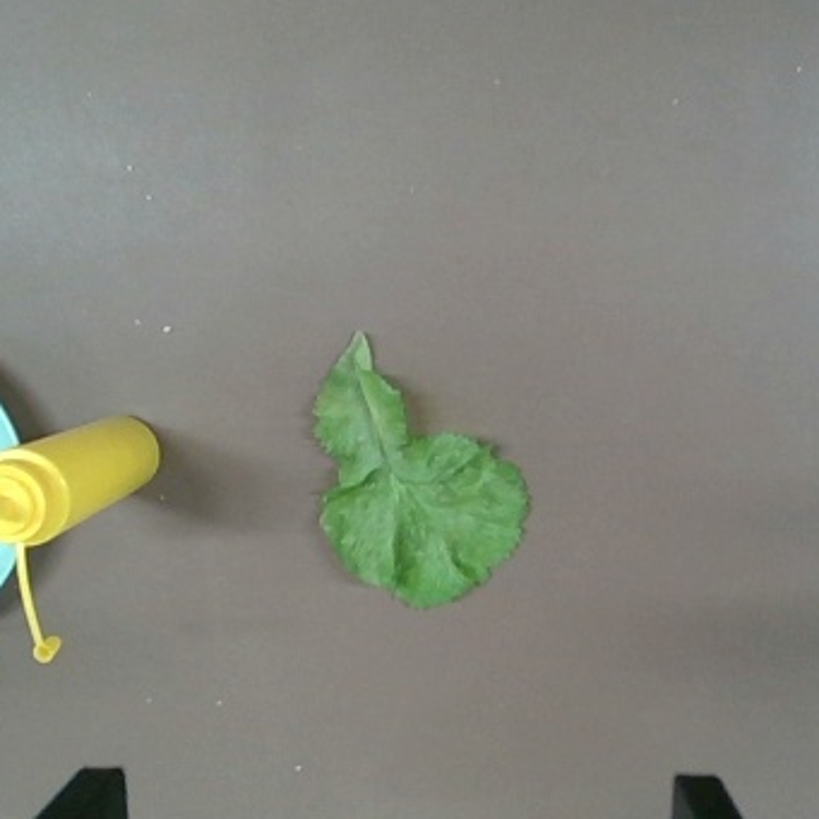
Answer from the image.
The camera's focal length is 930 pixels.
<question>In the camera view, is neither 'the gripper is right of the yellow squeeze bottle at (34, 491)' nor 'the yellow squeeze bottle at (34, 491) is left of the gripper' false?</question>
<answer>yes</answer>
<question>If this photo were rotated 90 degrees counterclockwise, would the yellow squeeze bottle at (34, 491) end up above or below the green lettuce leaf?</question>
<answer>below</answer>
